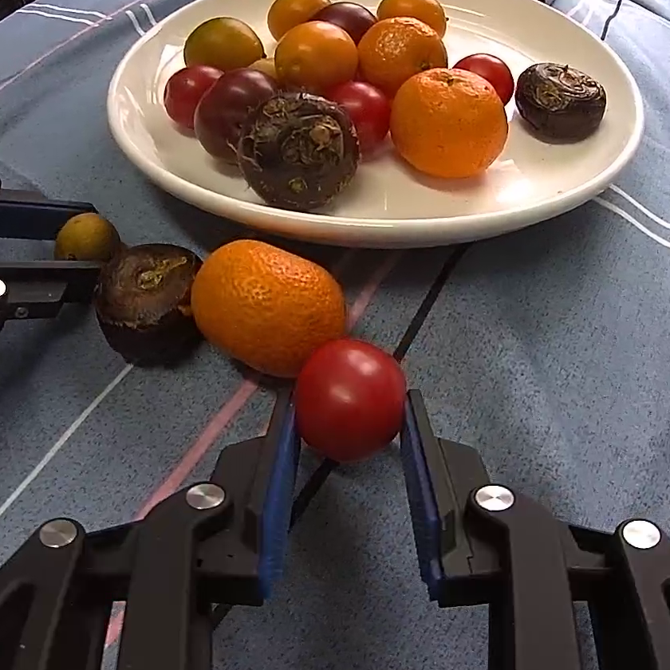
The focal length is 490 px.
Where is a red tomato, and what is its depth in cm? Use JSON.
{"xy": [349, 391], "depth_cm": 11.0}
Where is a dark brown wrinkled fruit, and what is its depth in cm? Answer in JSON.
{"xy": [297, 149], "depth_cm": 15.8}
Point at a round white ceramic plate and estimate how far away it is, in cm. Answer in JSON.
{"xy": [491, 9], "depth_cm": 26.8}
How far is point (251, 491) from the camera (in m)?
0.079
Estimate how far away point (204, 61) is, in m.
0.216
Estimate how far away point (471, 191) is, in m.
0.186
